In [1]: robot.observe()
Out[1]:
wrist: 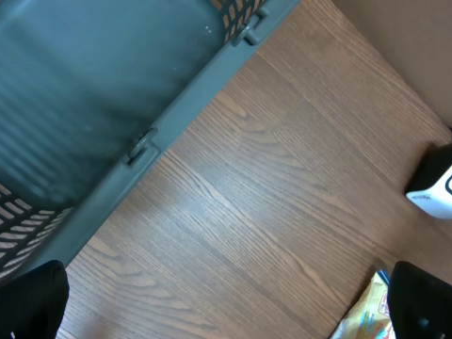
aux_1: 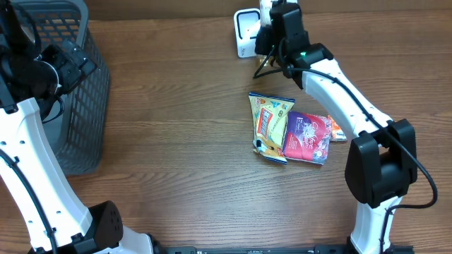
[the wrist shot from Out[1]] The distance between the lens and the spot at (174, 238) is 17.7 inches.
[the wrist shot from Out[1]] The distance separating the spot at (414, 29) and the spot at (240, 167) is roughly 13.5 inches.
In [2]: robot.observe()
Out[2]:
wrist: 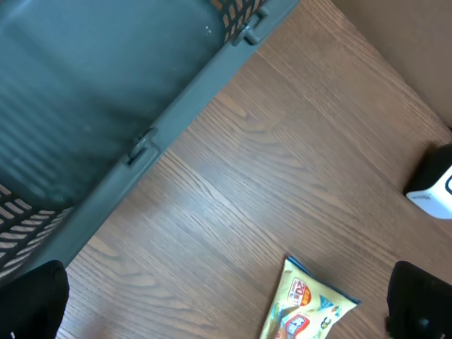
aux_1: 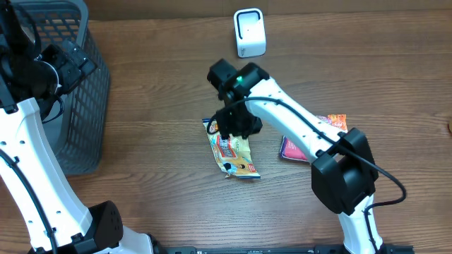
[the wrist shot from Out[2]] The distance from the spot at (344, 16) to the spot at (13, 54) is 20.2 inches.
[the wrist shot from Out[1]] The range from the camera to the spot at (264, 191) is 19.1 inches.
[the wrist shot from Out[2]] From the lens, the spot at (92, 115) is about 15.8 inches away.
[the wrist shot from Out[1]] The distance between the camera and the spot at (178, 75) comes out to 16.9 inches.
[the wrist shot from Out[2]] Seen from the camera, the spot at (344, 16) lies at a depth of 20.9 inches.
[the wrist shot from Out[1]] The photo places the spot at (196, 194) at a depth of 18.1 inches.
